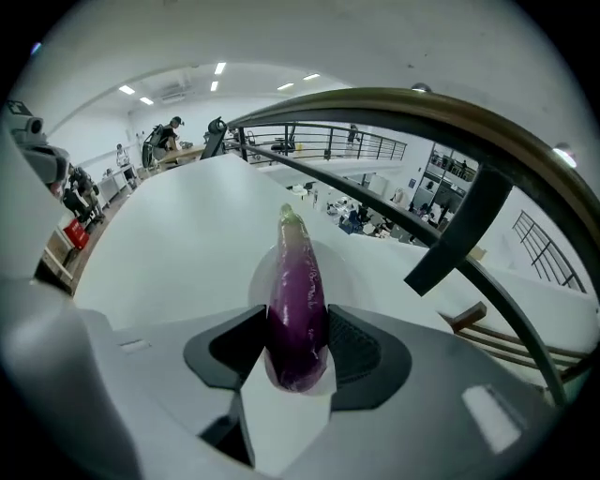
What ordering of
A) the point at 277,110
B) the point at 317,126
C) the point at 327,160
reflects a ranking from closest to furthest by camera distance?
the point at 277,110 → the point at 317,126 → the point at 327,160

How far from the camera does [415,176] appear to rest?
18.503 feet

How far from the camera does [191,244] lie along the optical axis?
24.1cm

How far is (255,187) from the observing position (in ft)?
1.405

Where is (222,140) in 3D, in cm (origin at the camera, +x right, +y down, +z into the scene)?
(-79.3, -101.3, 118.5)

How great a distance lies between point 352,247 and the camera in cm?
24.7

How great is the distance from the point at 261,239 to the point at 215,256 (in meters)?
0.086

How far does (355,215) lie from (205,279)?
6036mm

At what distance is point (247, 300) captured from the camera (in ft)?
0.546

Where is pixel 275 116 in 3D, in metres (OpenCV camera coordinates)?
(-0.096, -0.480, 0.454)

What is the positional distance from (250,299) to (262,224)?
16.5cm

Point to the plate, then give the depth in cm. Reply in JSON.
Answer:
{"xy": [349, 280], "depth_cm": 19.1}

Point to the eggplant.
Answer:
(298, 308)

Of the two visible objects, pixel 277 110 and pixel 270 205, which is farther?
pixel 277 110

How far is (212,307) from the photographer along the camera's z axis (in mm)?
155

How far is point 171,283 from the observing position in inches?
6.88

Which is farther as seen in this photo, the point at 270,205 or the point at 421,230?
the point at 270,205

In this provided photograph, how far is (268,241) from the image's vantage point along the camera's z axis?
0.825 feet

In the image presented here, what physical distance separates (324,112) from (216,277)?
1.394 feet
